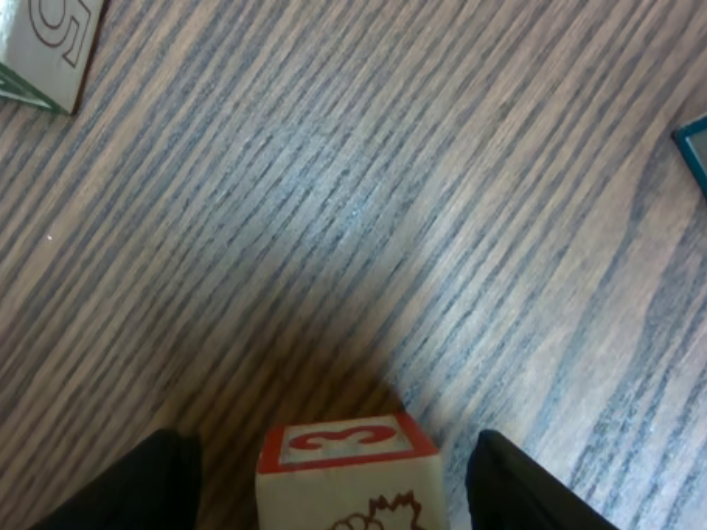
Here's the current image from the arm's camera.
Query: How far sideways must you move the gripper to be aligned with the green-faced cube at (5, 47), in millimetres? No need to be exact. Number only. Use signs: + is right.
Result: -51
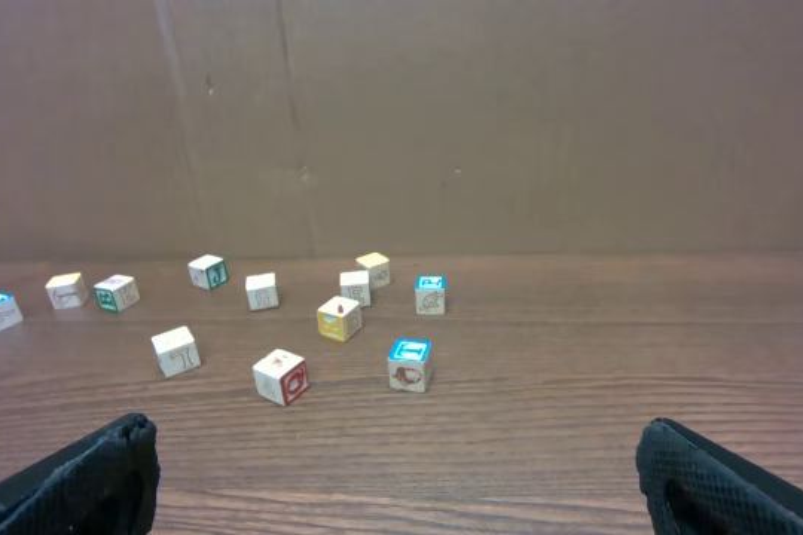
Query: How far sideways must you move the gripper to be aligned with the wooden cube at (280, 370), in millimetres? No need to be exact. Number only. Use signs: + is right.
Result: -103
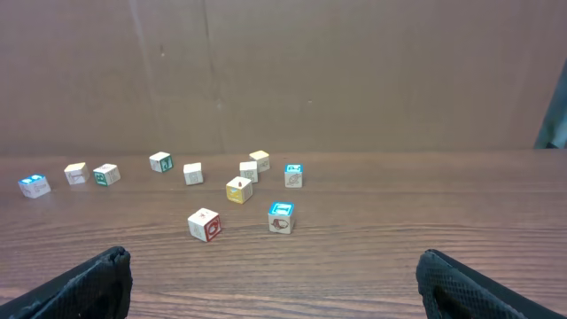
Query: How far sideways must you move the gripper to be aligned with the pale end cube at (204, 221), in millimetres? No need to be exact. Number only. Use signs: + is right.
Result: -102
